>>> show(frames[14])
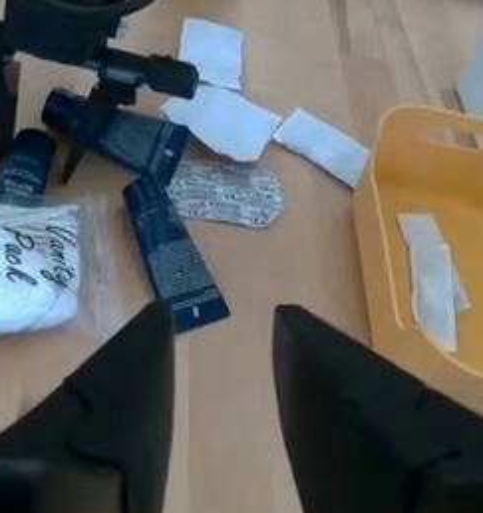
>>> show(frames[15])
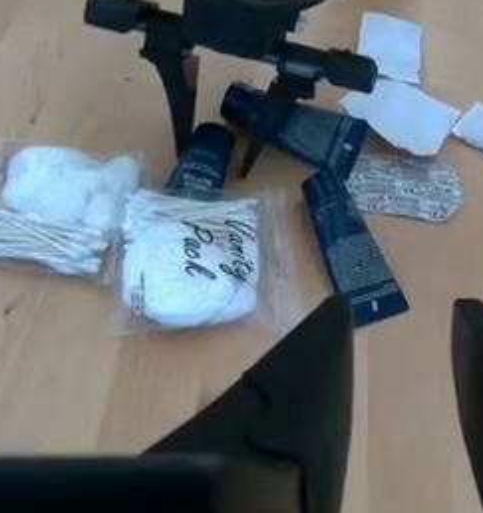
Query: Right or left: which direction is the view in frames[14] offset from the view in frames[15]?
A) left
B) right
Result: B
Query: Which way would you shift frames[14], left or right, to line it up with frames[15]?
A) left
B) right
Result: B
